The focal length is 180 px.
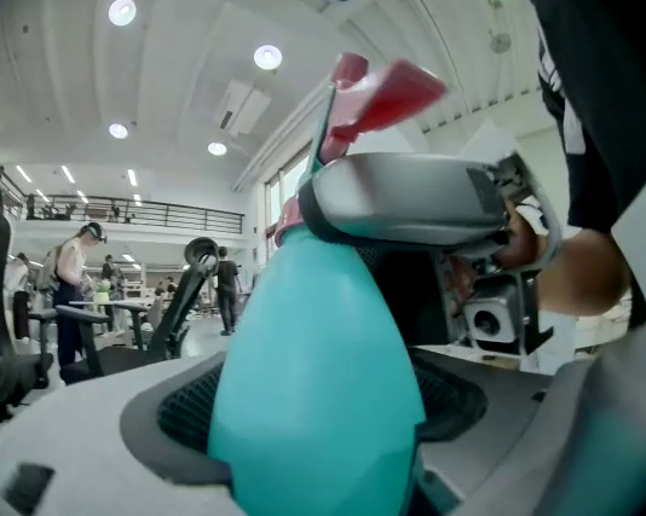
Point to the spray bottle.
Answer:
(317, 403)

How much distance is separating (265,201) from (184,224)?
2.568 metres

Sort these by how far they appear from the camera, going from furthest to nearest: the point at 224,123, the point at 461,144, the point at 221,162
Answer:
the point at 221,162 → the point at 224,123 → the point at 461,144

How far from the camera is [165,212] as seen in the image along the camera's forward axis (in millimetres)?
4133

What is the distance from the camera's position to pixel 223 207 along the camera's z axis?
540.0cm

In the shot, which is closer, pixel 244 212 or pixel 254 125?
pixel 254 125

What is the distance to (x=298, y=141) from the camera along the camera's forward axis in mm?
4119

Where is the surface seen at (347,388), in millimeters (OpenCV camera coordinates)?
(10, 49, 60)

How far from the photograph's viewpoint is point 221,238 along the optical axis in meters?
5.214

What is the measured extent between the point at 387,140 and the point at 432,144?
71.3 centimetres

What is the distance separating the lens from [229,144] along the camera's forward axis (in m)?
4.532

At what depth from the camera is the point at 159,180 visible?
3.967 m

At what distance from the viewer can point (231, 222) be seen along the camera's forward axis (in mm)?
5604

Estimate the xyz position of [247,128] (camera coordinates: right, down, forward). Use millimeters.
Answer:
(-1952, -3459, 4061)

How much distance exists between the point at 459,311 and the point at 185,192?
645.1 centimetres

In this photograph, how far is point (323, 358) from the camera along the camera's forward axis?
63 millimetres

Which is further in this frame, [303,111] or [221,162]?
[221,162]

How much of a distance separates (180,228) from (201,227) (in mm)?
638
